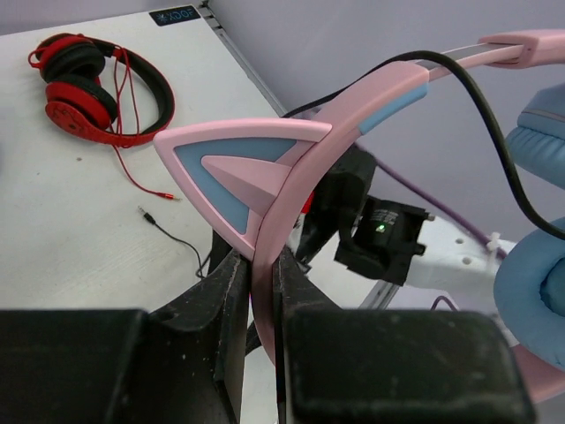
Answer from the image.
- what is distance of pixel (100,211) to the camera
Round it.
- Roughly 0.49 m from the viewpoint.
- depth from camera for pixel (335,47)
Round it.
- Close to 0.66 m.
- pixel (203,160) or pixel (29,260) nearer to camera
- That would be pixel (203,160).
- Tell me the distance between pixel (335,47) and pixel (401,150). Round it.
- The distance is about 0.24 m.
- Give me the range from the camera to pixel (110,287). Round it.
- 0.46 m.
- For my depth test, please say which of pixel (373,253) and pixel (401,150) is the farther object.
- It's pixel (401,150).
